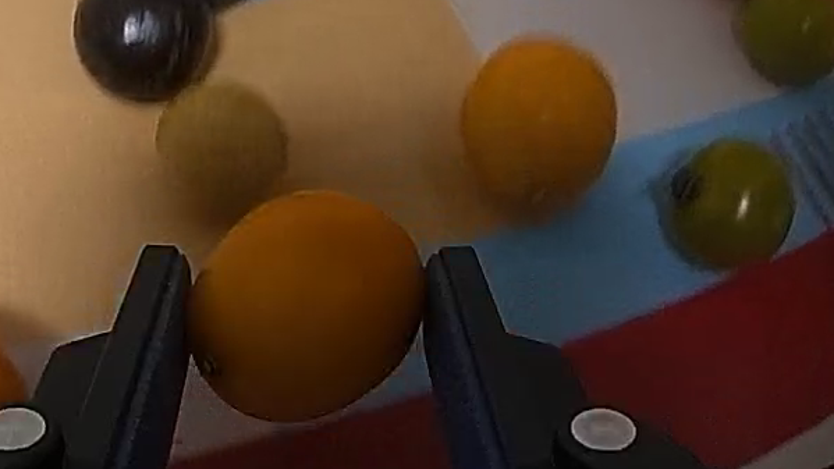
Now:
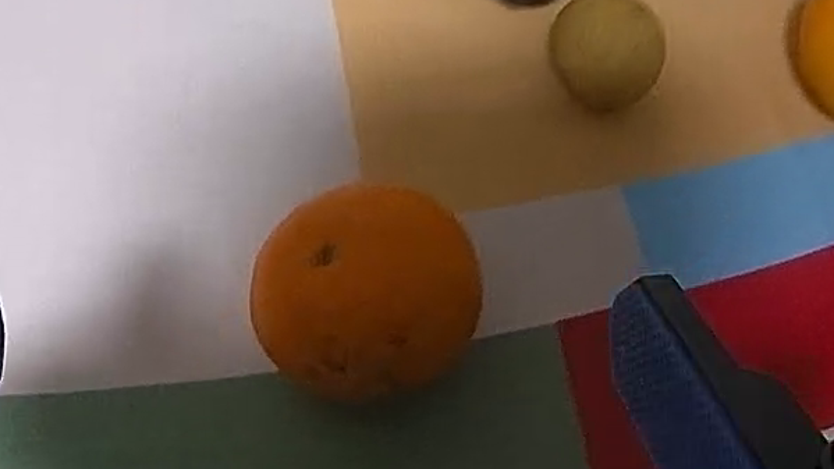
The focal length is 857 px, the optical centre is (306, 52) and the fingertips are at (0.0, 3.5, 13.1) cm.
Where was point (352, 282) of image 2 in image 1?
out of view
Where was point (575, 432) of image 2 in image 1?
out of view
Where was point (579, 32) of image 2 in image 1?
[184, 131]
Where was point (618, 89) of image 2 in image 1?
[232, 192]
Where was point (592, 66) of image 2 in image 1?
[199, 167]
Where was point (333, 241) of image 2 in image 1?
out of view
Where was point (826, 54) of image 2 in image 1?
[491, 137]
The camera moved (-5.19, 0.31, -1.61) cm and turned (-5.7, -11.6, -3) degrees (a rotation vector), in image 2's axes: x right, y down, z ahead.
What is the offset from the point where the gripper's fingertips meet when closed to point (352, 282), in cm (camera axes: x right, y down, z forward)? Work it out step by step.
Match in image 1: out of view, so can't triangulate
Estimated depth ~ 13.8 cm
Right of the camera = (x - centre x) * depth / focal length = (352 - 306) * 13.8 / 857 = 0.7 cm
Down from the camera = (y - centre y) * depth / focal length = (282 - 52) * 13.8 / 857 = 3.7 cm
Offset = (right, down, depth) - fingertips = (0.7, 3.7, 13.8) - (0.0, 3.5, 13.1) = (0.7, 0.2, 0.7) cm
Between the fingers? maybe
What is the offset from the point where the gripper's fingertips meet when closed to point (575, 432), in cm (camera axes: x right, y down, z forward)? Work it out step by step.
Match in image 1: out of view, so can't triangulate
Estimated depth ~ 14.8 cm
Right of the camera ~ 5.2 cm
Down from the camera ~ 7.3 cm
Offset = (right, down, depth) - fingertips = (5.2, 7.3, 14.8) - (0.0, 3.5, 13.1) = (5.2, 3.8, 1.7) cm
Between the fingers? no
